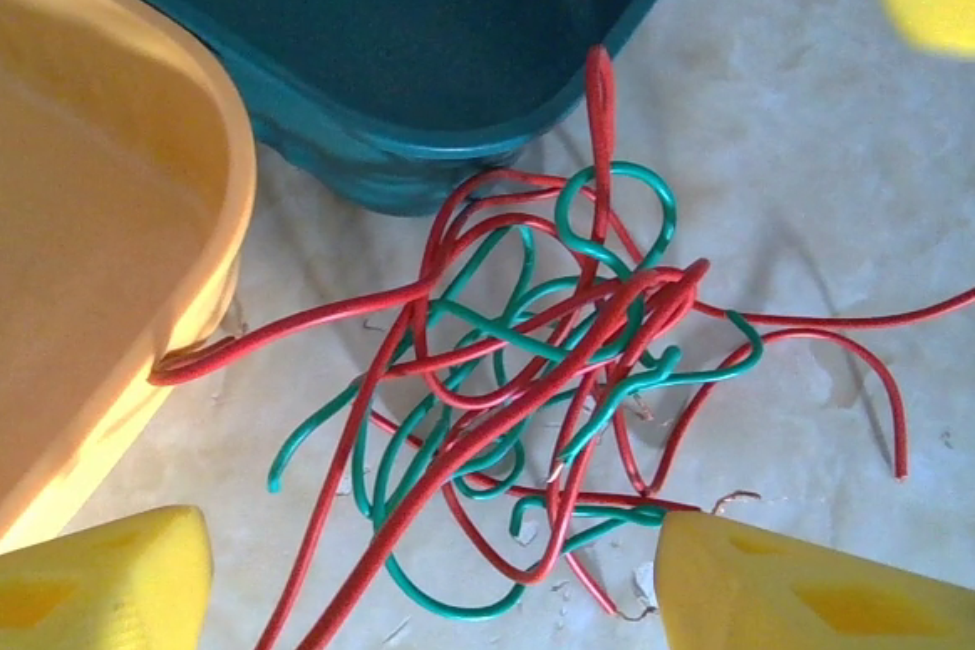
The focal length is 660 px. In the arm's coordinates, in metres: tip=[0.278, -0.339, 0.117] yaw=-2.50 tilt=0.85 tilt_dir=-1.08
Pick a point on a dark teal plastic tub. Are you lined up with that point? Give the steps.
Dark teal plastic tub: at (399, 37)
Where the gripper would land if it went straight down: (373, 555)
Offset right in the picture ≈ 0.001 m
Offset up in the picture ≈ 0.177 m
Picture right, in the arm's axes = (cos(yaw), sin(yaw)) = (cos(-2.50), sin(-2.50)) = (-0.801, -0.598)
Picture up, in the arm's axes = (-sin(yaw), cos(yaw)) = (0.598, -0.801)
Move = offset right · picture right + offset up · picture up = 0.001 · (-0.801, -0.598) + 0.177 · (0.598, -0.801) = (0.105, -0.142) m
Goal = tip + move = (0.278, -0.339) + (0.105, -0.142) = (0.383, -0.481) m
Distance to move = √(0.105² + (-0.142)²) = 0.177 m
Lined up (within 0.02 m)? 0.177 ≥ 0.02, so no
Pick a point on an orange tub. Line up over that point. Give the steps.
Orange tub: at (79, 168)
Where the gripper would land if it went straight down: (373, 555)
Offset right in the picture ≈ -0.098 m
Offset up in the picture ≈ 0.113 m
Picture right, in the arm's axes = (cos(yaw), sin(yaw)) = (cos(-2.50), sin(-2.50)) = (-0.801, -0.598)
Picture up, in the arm's axes = (-sin(yaw), cos(yaw)) = (0.598, -0.801)
Move = offset right · picture right + offset up · picture up = -0.098 · (-0.801, -0.598) + 0.113 · (0.598, -0.801) = (0.146, -0.032) m
Goal = tip + move = (0.278, -0.339) + (0.146, -0.032) = (0.424, -0.371) m
Distance to move = √(0.146² + (-0.032)²) = 0.149 m
Lined up before the move (within 0.02 m)? 0.149 ≥ 0.02, so no
